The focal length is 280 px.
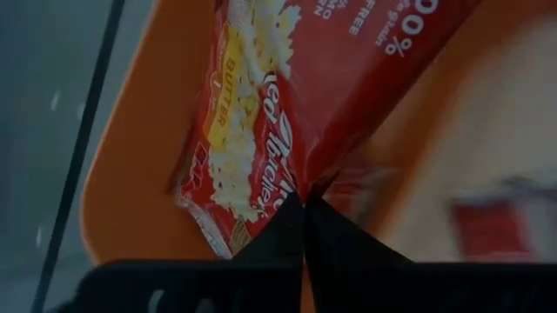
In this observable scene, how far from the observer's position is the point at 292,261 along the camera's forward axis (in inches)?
2.31

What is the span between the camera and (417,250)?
23.7cm

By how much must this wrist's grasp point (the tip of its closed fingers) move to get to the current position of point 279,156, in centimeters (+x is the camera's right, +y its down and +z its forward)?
(-1.0, -2.0, 0.7)

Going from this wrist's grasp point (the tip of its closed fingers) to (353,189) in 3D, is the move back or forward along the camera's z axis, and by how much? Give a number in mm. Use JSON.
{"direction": "forward", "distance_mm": 98}

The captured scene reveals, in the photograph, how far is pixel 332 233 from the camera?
7.3 cm

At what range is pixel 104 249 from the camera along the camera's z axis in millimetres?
180

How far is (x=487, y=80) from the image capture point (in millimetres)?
224

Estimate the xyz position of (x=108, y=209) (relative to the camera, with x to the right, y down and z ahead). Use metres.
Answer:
(-0.114, 0.033, 0.186)

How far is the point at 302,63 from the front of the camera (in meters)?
0.097

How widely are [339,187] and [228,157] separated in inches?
3.41

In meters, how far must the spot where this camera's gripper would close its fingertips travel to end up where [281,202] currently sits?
0.018

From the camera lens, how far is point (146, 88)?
0.576 ft

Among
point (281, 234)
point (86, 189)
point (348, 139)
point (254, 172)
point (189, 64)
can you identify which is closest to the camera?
point (281, 234)

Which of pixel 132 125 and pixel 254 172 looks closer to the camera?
pixel 254 172

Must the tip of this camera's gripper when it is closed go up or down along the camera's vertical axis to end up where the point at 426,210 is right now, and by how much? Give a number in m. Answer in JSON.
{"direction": "down", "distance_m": 0.025}

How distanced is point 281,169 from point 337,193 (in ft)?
0.315

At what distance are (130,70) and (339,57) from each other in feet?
0.425

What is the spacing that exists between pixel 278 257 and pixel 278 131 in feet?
0.202

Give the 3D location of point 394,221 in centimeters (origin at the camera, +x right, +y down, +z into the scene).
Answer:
(9.8, 5.3, 24.1)

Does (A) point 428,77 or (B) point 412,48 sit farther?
(A) point 428,77

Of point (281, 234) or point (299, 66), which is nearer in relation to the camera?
point (281, 234)

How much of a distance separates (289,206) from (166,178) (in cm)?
17.2

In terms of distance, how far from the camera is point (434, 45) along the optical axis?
81 mm

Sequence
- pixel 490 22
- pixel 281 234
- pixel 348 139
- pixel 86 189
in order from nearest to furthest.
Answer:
pixel 281 234 < pixel 348 139 < pixel 86 189 < pixel 490 22

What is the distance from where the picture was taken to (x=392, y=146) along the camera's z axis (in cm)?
24.0

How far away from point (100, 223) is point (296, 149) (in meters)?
0.152

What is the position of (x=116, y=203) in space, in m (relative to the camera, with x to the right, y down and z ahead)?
(-0.112, 0.031, 0.191)
